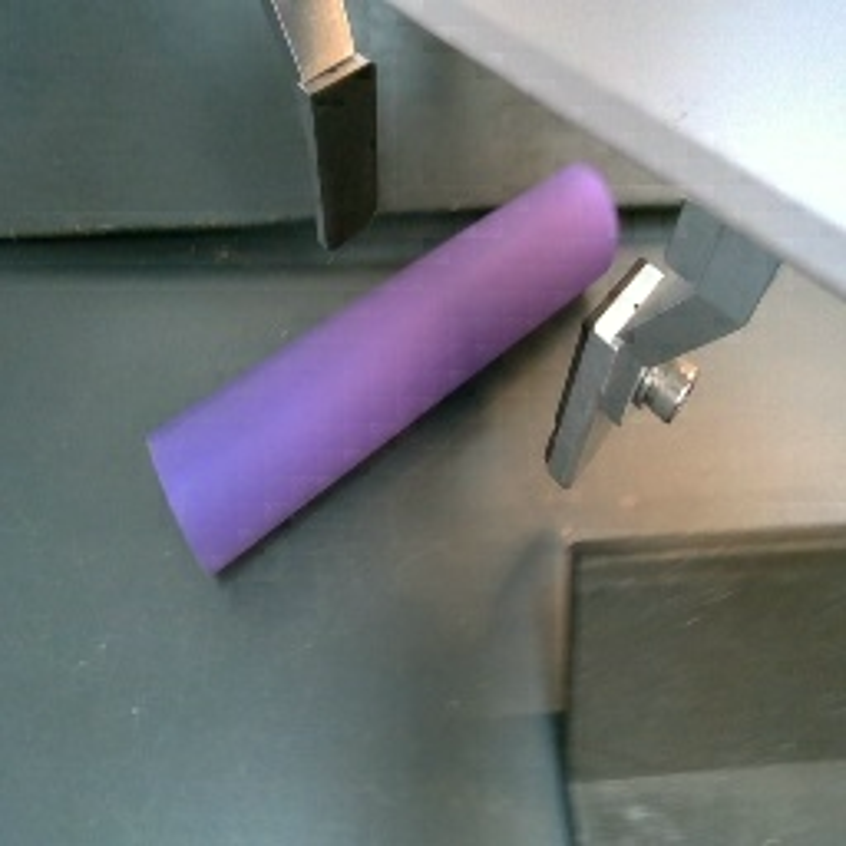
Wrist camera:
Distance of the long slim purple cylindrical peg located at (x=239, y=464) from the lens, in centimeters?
I'd estimate 12.6 centimeters.
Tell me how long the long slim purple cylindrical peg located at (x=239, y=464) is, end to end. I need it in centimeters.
About 14.9 centimeters, I think.
